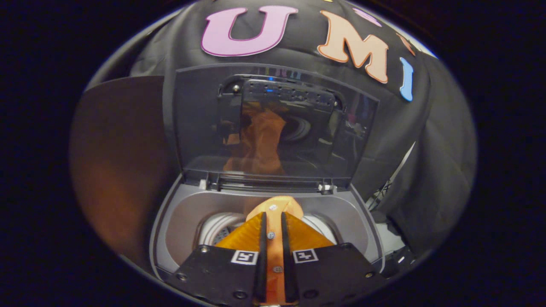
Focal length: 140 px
Seen from the camera, the washing machine at (170, 221) lies at a depth of 130 millimetres.
Seen from the camera, the surface at (315, 92) lies at a depth of 172 millimetres.
Seen from the camera, the surface at (240, 76) lies at a depth of 148 millimetres.
Seen from the camera, the surface at (225, 143) lies at a depth of 202 millimetres.
Seen from the camera, the surface at (387, 157) lies at a depth of 575 millimetres.
Seen from the camera, the lid at (273, 123) lies at a depth of 195 millimetres.
The distance between the lens and the surface at (380, 186) is 729 millimetres.
